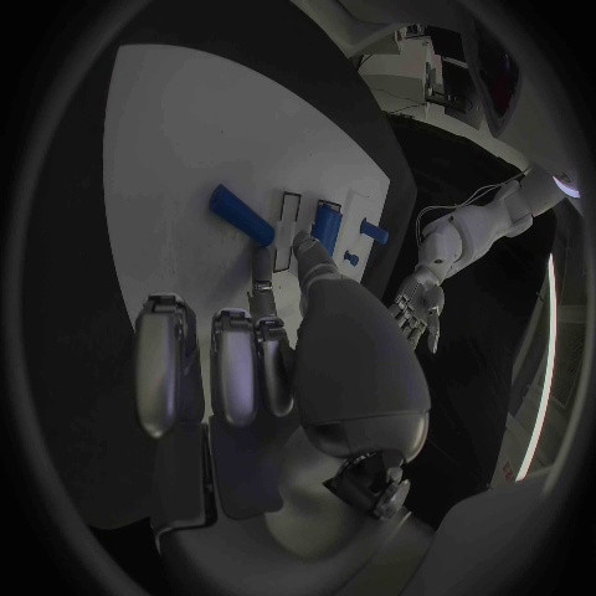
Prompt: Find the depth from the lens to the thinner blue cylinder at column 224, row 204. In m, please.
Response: 0.095

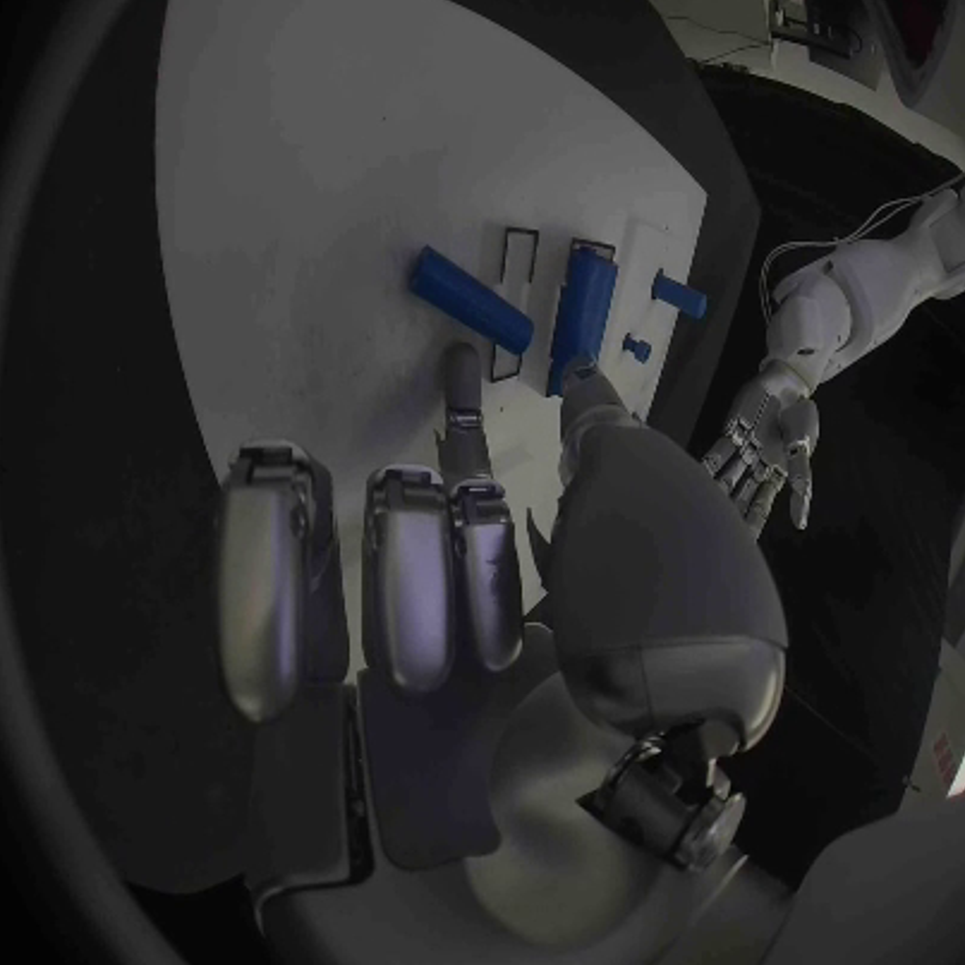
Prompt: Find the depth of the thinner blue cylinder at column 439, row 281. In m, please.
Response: 0.111

